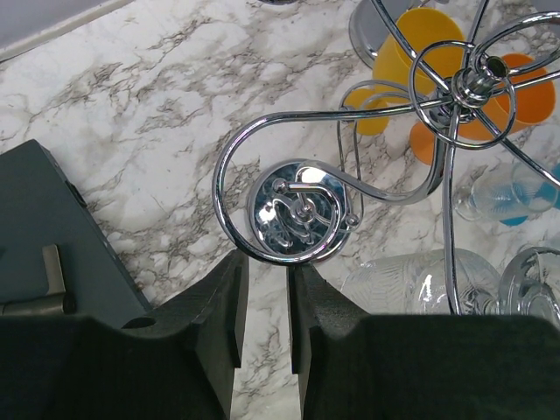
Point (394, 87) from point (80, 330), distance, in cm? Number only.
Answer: 40.7
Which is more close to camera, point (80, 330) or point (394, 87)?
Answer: point (80, 330)
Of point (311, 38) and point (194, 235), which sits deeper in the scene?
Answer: point (311, 38)
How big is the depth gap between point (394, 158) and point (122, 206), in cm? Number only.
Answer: 8.4
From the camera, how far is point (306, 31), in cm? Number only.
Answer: 52.1
